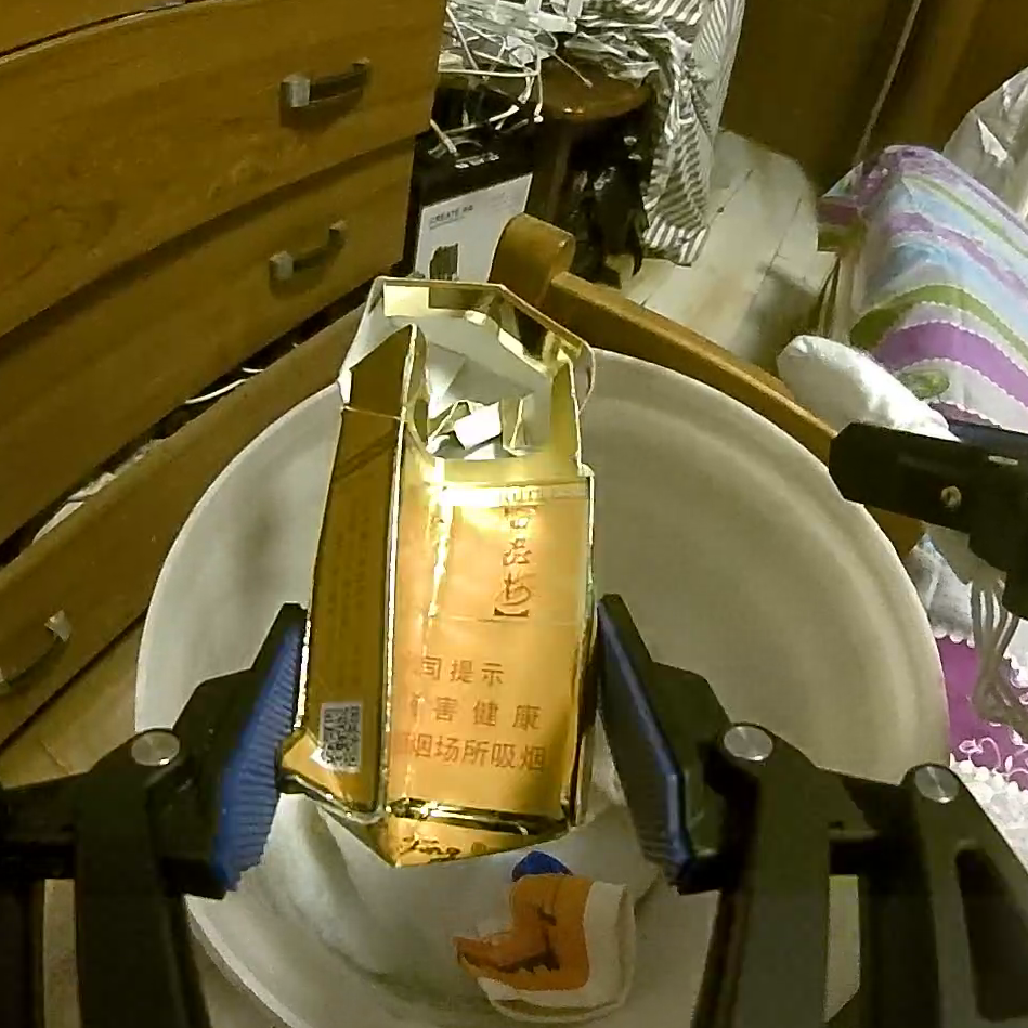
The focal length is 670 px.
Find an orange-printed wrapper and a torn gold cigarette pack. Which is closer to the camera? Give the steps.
Orange-printed wrapper: at (545, 941), depth ~ 20.4 cm
Torn gold cigarette pack: at (459, 609), depth ~ 9.9 cm
Compare the depths: 9.9 < 20.4
Closer: torn gold cigarette pack
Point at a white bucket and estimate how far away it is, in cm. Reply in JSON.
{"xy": [793, 522], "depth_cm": 22.4}
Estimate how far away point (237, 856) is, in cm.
6.6
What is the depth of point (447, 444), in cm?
11.3
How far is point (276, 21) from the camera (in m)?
0.409
